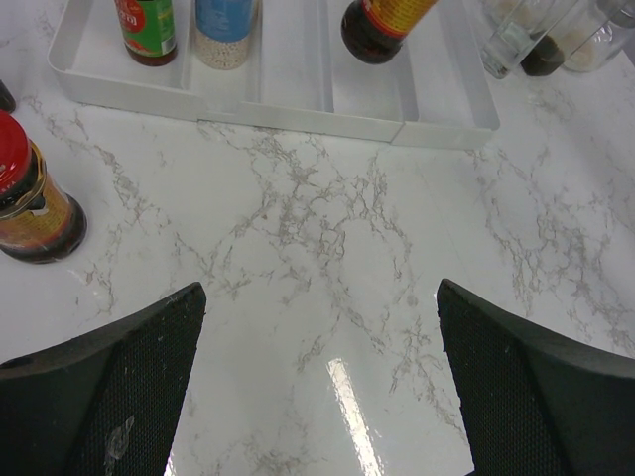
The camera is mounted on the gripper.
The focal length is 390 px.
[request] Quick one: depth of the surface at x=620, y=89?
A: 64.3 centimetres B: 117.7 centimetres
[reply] A
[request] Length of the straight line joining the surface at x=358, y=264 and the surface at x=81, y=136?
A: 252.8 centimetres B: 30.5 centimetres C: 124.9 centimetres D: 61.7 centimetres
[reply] B
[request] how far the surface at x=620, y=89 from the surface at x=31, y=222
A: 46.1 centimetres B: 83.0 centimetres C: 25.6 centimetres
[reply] B
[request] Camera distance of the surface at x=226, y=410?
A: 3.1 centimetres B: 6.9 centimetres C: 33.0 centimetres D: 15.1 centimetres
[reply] C
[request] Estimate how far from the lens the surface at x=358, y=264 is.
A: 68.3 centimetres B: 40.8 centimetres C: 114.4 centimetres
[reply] B
